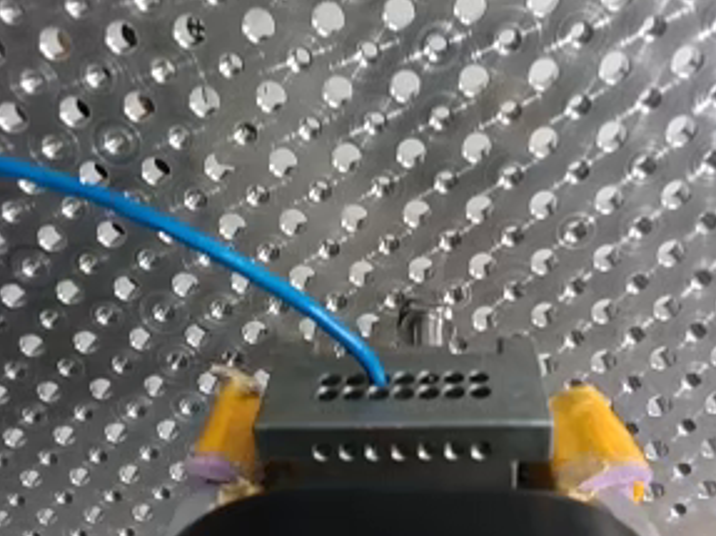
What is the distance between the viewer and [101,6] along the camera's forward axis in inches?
8.71

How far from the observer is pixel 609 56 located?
0.699 feet

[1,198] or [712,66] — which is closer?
[712,66]

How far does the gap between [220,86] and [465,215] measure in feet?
0.28

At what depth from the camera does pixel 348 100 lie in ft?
0.74

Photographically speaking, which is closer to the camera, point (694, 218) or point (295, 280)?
point (694, 218)

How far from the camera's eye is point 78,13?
0.732 feet

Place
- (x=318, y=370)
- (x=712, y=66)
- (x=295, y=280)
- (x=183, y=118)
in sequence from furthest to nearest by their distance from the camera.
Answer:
1. (x=295, y=280)
2. (x=183, y=118)
3. (x=712, y=66)
4. (x=318, y=370)

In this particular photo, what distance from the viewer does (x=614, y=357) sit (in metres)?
0.26

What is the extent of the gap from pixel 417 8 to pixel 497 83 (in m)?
0.03

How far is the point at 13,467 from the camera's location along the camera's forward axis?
29.9 centimetres

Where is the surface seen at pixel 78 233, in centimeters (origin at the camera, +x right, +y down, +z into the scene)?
(-9.1, -1.1, 25.2)

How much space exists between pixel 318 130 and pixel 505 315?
0.285 ft

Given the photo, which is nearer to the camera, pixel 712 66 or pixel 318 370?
pixel 318 370

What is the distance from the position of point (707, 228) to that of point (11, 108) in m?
0.22

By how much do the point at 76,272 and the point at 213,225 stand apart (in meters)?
0.05

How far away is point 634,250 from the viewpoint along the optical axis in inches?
9.33

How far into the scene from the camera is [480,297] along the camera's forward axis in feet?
0.82

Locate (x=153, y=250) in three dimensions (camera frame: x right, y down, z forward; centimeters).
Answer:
(-6.7, -0.6, 25.3)

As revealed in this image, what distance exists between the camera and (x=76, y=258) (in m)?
0.26

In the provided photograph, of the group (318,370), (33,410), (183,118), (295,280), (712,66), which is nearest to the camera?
(318,370)

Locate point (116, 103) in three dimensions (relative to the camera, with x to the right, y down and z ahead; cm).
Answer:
(-7.2, -4.9, 23.2)

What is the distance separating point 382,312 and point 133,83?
10.5cm
